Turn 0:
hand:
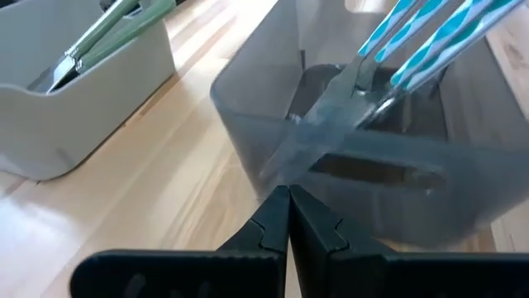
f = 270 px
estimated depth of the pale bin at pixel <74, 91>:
19.2 centimetres.
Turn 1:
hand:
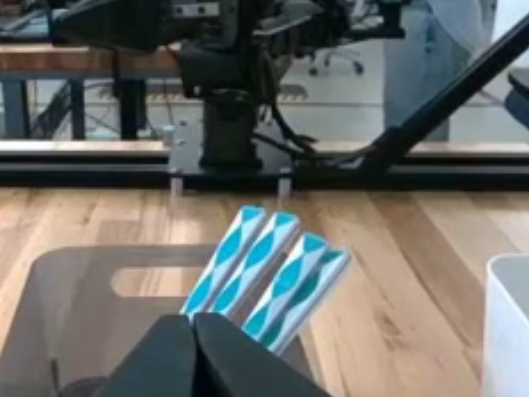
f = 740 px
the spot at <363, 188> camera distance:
76.5 centimetres.
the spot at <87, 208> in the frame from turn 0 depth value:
18.2 centimetres.
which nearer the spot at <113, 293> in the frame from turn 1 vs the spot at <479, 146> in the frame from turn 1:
The spot at <113, 293> in the frame from turn 1.
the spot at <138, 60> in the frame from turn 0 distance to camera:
24.4 centimetres.
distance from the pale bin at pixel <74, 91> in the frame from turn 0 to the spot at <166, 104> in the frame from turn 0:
7.8 centimetres.
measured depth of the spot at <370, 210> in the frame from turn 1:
70.9 centimetres.
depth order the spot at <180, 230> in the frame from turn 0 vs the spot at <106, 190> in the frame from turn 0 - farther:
The spot at <106, 190> in the frame from turn 0.
